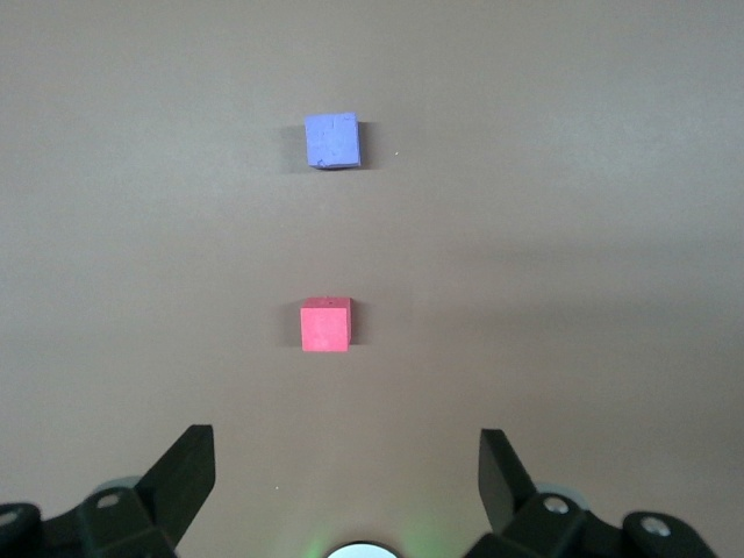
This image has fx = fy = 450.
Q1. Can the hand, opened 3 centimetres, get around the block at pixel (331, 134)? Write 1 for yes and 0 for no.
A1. 0

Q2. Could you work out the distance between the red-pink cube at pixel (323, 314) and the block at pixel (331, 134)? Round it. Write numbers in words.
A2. Twenty-two centimetres

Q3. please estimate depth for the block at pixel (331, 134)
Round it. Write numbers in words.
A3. Fifty-four centimetres

